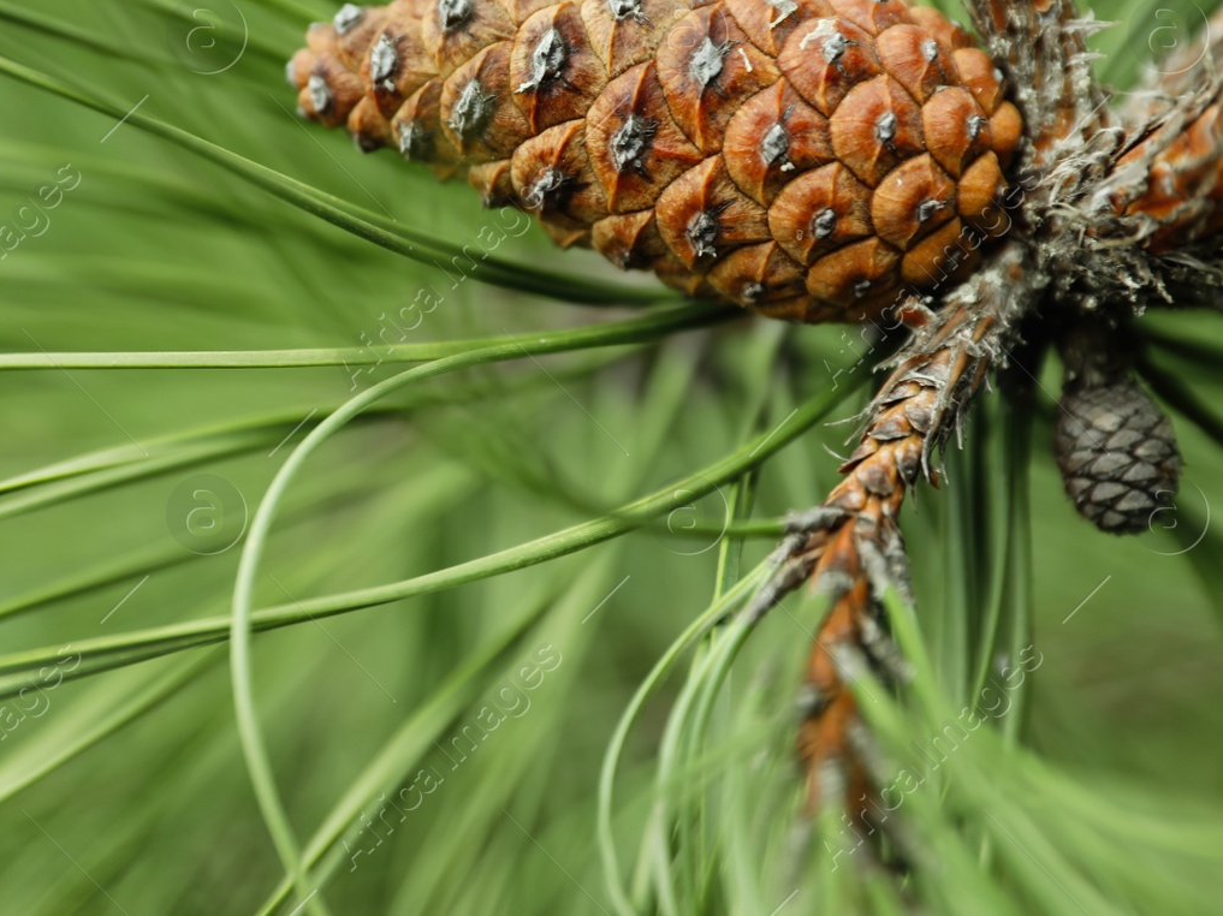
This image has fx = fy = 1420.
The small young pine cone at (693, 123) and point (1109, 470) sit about 5.0cm from each other.
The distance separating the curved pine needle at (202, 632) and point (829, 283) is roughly 6.2cm.
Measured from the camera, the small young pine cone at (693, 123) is 12.5cm away.
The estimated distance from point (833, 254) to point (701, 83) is 1.9cm.
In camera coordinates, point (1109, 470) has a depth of 13.0cm.
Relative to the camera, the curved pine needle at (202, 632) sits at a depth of 11.6cm.
